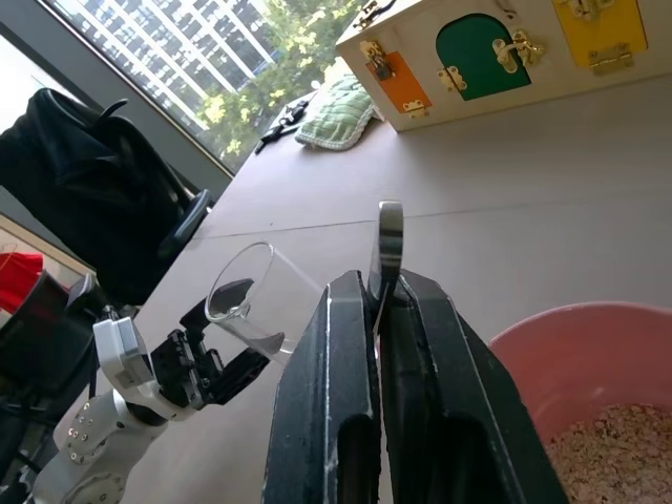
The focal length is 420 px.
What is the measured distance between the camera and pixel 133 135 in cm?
92.6

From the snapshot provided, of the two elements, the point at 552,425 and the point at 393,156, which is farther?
the point at 393,156

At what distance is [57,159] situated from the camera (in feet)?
2.826

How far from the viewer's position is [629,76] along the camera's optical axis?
1.024 ft

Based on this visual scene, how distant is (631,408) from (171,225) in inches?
38.66

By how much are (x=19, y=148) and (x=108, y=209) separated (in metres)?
0.208

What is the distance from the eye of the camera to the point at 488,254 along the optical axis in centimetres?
31.4

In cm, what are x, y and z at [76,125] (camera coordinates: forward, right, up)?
(87.4, -54.5, 27.4)

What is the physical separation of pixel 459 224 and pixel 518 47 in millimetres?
151

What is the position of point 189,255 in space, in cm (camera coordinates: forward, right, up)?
(75.9, -26.0, -0.4)

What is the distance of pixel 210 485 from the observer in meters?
0.350

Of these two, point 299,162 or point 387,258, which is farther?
point 299,162

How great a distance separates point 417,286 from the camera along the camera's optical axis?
0.081 metres

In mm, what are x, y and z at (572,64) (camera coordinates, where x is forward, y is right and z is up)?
(327, 193, 152)

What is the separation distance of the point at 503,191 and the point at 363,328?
0.311 meters

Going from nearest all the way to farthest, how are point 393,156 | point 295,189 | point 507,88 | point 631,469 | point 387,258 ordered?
1. point 387,258
2. point 631,469
3. point 507,88
4. point 393,156
5. point 295,189

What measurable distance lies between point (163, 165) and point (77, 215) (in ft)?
0.719

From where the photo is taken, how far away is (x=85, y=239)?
3.092 ft

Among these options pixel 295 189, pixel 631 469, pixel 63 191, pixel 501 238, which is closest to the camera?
pixel 631 469

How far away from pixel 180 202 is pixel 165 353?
2.500 feet

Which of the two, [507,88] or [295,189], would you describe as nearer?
[507,88]

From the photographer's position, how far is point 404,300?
78 millimetres

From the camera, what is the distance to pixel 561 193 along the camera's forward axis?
303 millimetres
